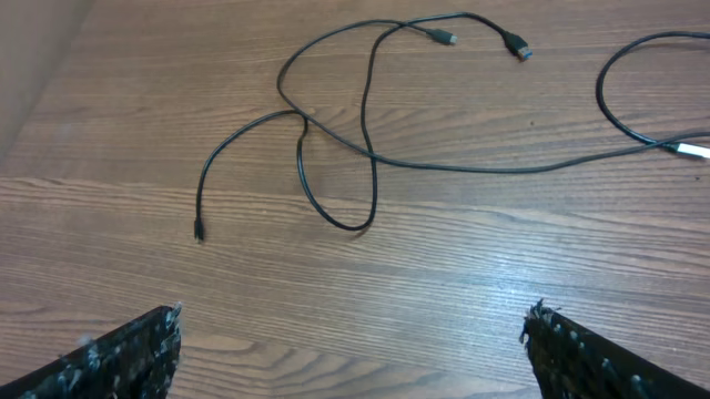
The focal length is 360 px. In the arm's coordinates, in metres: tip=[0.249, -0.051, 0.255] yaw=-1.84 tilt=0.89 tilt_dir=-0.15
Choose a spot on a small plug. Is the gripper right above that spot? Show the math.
Small plug: at (516, 44)
Going straight down, the gripper lands at: (395, 354)
Gap right in the picture ≈ 0.159 m
Gap up in the picture ≈ 0.346 m
Picture right, in the arm's axes = (cos(yaw), sin(yaw)) = (cos(-1.84), sin(-1.84)) = (-0.266, -0.964)
Picture up, in the arm's axes = (-sin(yaw), cos(yaw)) = (0.964, -0.266)
Move = gap right × picture right + gap up × picture up = 0.159 × (-0.266, -0.964) + 0.346 × (0.964, -0.266) = (0.291, -0.245) m
Goal = tip + move = (0.249, -0.051) + (0.291, -0.245) = (0.540, -0.296) m
Distance to move = √(0.291² + (-0.245)²) = 0.380 m
Lined up (within 0.02 m)? 0.380 ≥ 0.02, so no
